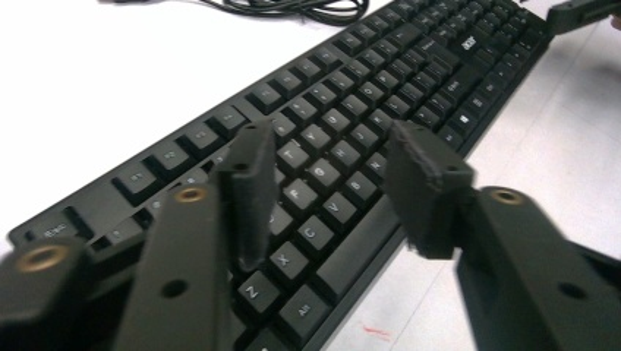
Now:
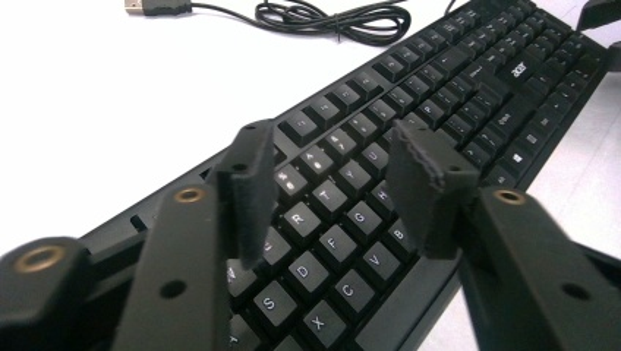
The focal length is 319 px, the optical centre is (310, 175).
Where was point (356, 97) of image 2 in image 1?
[317, 69]
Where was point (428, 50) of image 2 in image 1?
[384, 27]
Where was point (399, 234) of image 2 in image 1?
[356, 186]
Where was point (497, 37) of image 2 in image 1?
[449, 14]
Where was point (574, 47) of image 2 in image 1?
[520, 22]
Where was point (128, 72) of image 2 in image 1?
[101, 55]
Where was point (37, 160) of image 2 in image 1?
[18, 137]
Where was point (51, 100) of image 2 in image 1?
[28, 82]
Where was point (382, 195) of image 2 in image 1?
[341, 153]
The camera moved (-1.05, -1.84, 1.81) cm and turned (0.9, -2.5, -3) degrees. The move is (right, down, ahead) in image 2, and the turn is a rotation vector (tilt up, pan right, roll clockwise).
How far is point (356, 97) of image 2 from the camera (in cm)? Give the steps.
Match in image 1: (317, 69)
Lens distortion: small
With the camera's turn undone = (317, 69) rotated by (-0.9, 2.5, 3) degrees = (336, 75)
Shift in y = 75 - 97 = -22 px
Pixels from centre = 75 - 175 = -100 px
Depth = (focal length * move down - pixels from centre * move ahead) / shift = (319 * (-1.84) - (-100) * 1.81) / (-22) = (-586.96 - (-181)) / (-22) = -405.96 / (-22) = 18.5 cm
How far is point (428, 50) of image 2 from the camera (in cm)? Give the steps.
Match in image 1: (384, 27)
Lens distortion: small
With the camera's turn undone = (384, 27) rotated by (-0.9, 2.5, 3) degrees = (406, 36)
Shift in x = 406 - 428 = -22 px
Pixels from centre = 406 - 310 = 96 px
Depth = (focal length * move right - pixels from centre * move ahead) / shift = (319 * (-1.05) - 96 * 1.81) / (-22) = (-334.95 - 173.76) / (-22) = -508.71 / (-22) = 23.1 cm
